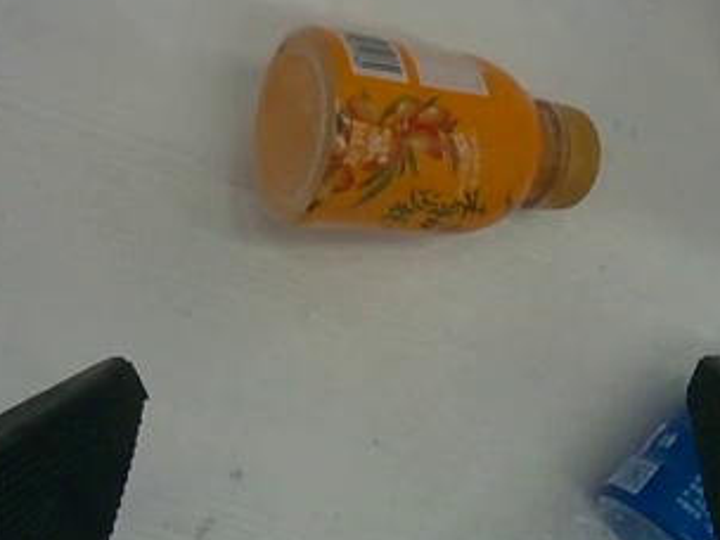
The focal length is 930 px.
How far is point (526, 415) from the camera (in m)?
0.36
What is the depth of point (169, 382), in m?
0.32
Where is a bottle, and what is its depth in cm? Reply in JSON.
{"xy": [382, 133], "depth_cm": 27.1}
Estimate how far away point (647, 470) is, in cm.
33.8
